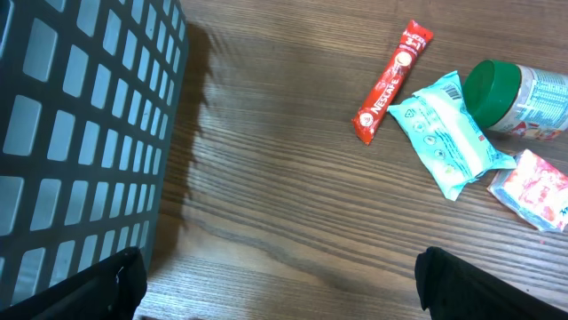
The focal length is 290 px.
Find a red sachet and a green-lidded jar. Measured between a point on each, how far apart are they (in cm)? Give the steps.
Red sachet: at (417, 36), depth ≈ 33.3 cm
Green-lidded jar: at (516, 94), depth ≈ 26.5 cm
Offset in the image plane ≈ 10.3 cm
Depth offset = 33.3 − 26.5 = 6.8 cm
Distance = √(offset in the image plane² + depth offset²) = √(10.3² + 6.8²) = 12.3 cm
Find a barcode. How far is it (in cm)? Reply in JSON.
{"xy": [450, 89], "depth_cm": 30.1}
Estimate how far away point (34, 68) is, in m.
0.129
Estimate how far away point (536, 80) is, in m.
0.264
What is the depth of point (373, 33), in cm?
34.9
